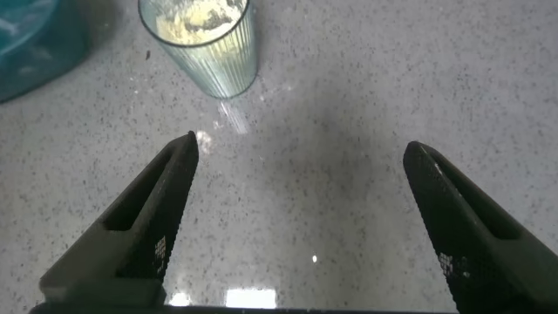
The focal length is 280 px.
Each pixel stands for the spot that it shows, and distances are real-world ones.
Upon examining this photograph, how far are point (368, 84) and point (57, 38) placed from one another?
0.309 metres

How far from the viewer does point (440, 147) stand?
0.932 feet

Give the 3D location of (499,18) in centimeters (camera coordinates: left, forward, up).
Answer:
(-24.6, 31.0, 15.6)

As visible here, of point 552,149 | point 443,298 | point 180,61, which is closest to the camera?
point 180,61

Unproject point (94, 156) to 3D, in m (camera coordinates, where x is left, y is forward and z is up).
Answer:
(0.194, 0.300, 0.004)

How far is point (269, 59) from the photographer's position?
1.026ft

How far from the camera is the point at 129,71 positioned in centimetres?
31.7

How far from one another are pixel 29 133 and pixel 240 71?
0.249 metres

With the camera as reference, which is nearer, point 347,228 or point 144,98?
point 347,228

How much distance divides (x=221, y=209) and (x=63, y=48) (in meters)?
0.227

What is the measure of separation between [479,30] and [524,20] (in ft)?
0.164

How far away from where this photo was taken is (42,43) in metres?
0.253

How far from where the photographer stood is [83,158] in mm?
300

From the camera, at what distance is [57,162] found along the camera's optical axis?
300 mm

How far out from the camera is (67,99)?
314 mm

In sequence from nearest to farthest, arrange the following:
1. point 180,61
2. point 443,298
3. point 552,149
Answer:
point 180,61
point 443,298
point 552,149

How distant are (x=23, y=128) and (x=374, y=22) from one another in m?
0.409

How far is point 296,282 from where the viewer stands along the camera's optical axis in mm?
265

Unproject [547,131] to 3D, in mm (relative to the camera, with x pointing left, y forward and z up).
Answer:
(-273, 282, 29)

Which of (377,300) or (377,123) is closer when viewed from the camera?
(377,300)

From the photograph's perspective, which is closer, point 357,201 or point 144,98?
point 357,201

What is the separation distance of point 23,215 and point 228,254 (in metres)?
0.220

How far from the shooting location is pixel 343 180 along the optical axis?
0.282 meters
